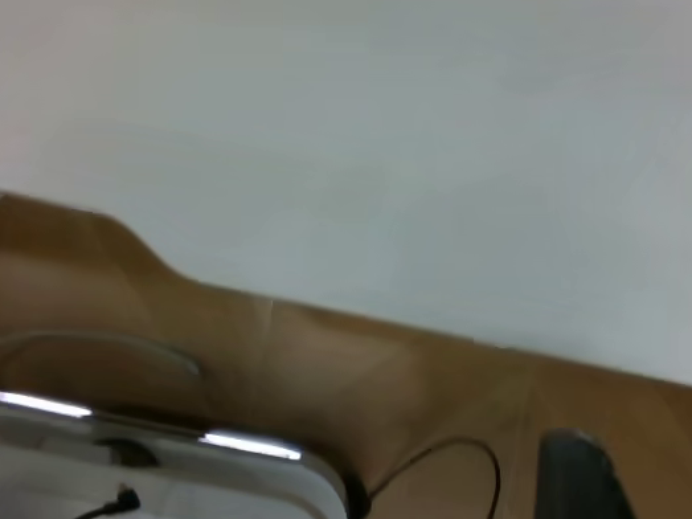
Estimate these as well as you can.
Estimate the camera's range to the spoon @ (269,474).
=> I don't see the spoon anywhere in the frame.
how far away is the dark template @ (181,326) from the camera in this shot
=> I'd need a view that shows the dark template, and this one doesn't.
